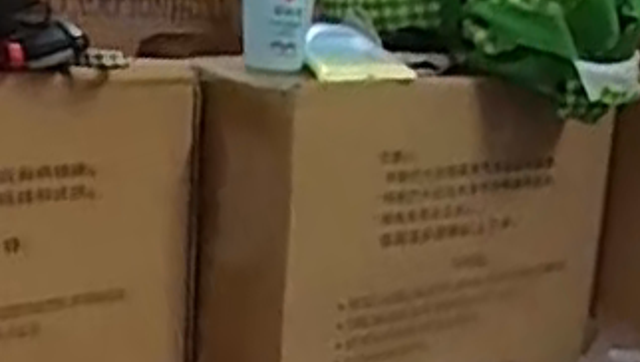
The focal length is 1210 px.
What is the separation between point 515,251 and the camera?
29.67 inches

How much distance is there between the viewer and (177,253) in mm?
668

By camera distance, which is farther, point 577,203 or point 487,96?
point 577,203

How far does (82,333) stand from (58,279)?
0.036m

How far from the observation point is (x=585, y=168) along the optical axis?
78.7 centimetres

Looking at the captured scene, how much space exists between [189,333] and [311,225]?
99mm

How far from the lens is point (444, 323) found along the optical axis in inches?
28.27

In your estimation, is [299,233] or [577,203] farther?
[577,203]

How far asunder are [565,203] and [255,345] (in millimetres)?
239

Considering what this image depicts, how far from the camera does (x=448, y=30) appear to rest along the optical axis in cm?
75.2

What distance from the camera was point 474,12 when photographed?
0.710m

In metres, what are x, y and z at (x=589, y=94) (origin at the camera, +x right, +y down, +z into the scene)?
(0.151, -0.049, 0.683)

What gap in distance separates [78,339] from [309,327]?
0.400 feet

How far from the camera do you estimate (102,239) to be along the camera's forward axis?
0.632 meters

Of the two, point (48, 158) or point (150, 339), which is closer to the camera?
point (48, 158)

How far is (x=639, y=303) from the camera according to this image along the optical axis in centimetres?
77.7

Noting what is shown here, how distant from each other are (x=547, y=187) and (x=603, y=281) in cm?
8.4

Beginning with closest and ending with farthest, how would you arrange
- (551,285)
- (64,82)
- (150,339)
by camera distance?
(64,82)
(150,339)
(551,285)

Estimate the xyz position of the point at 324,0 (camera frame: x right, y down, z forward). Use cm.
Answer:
(0.3, -12.0, 81.0)

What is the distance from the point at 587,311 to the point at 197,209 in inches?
11.05

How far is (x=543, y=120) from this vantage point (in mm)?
752

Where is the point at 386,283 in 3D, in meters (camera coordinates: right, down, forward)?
(0.037, 0.057, 0.682)

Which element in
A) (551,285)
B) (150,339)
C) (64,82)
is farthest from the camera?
(551,285)
